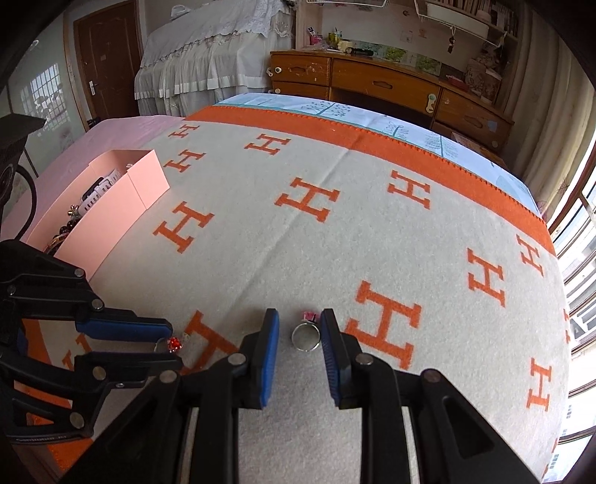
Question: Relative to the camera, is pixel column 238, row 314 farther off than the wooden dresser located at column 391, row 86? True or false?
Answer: False.

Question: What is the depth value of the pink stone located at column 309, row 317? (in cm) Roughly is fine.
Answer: Roughly 13 centimeters.

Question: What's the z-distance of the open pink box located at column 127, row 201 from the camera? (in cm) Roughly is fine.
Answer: It's 16 centimeters away.

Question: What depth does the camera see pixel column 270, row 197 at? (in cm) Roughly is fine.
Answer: Close to 19 centimeters.

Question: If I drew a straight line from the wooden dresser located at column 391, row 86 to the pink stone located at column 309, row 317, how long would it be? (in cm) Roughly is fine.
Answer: roughly 102 centimeters

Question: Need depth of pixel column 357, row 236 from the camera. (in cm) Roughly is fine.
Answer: I'd estimate 17 centimeters.

